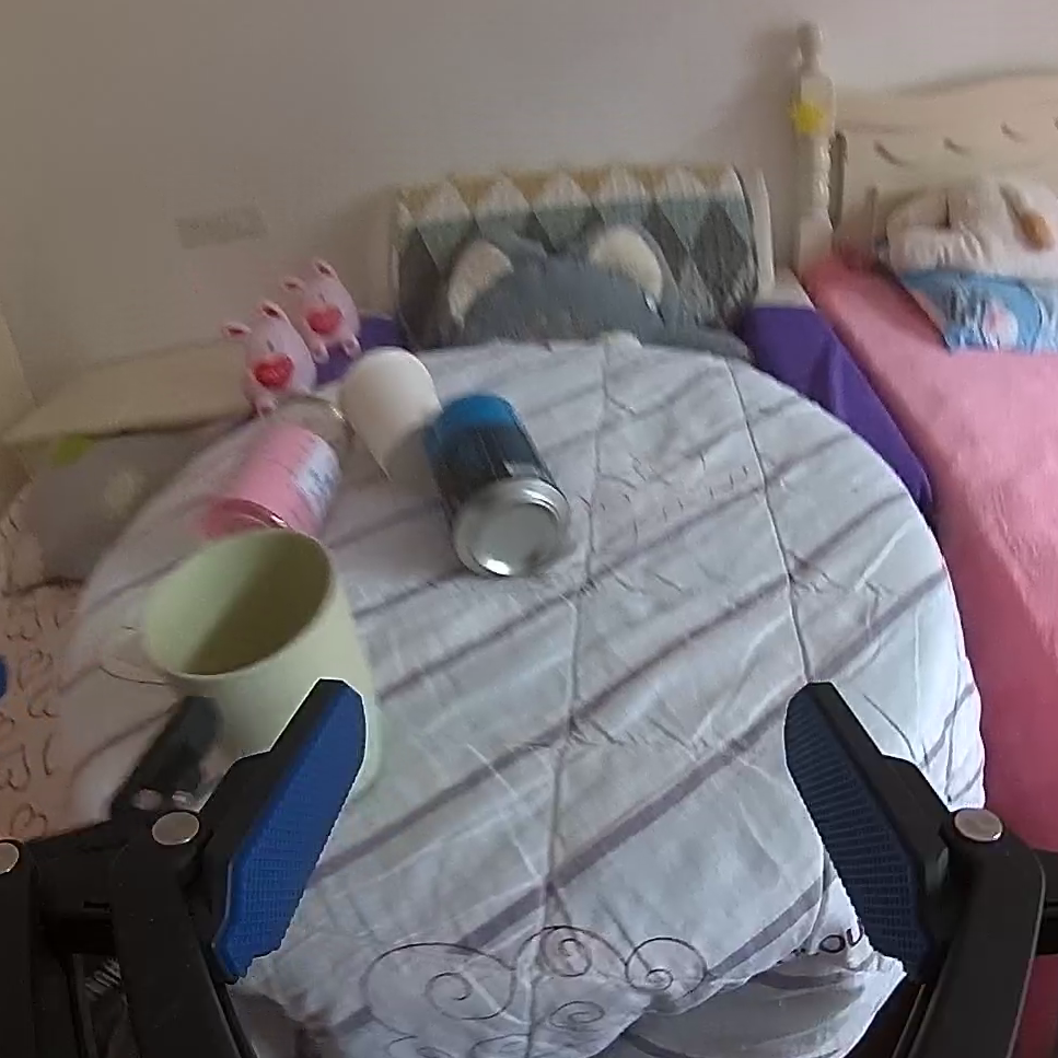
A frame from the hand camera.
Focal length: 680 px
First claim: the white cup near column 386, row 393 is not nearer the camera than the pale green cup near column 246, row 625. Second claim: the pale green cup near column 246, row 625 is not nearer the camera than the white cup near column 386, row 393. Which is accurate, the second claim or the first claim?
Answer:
the first claim
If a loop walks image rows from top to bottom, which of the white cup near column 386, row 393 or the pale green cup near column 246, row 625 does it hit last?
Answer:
the pale green cup
